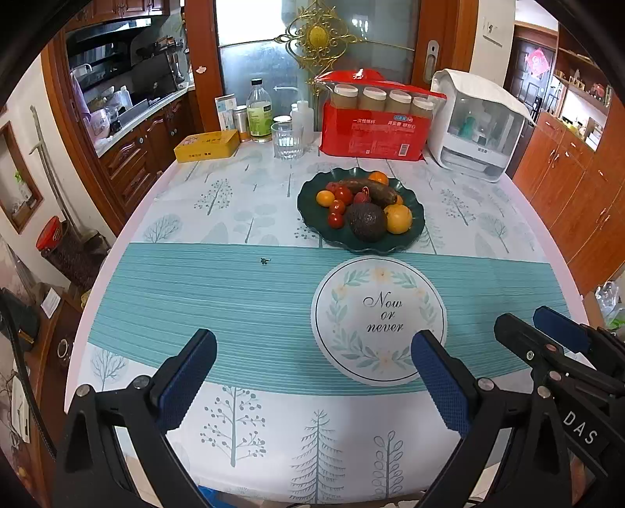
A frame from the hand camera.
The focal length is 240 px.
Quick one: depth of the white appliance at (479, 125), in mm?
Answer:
It's 454 mm away.
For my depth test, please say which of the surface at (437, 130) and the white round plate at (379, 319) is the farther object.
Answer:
The surface at (437, 130) lies farther out.
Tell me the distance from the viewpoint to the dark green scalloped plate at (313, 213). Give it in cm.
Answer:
42.4 cm or so.
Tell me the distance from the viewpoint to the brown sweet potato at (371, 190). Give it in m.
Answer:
Looks like 0.421 m.
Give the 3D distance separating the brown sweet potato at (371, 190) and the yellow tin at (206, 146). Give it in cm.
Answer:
Approximately 47.0 cm.
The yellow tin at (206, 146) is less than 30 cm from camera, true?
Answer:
no
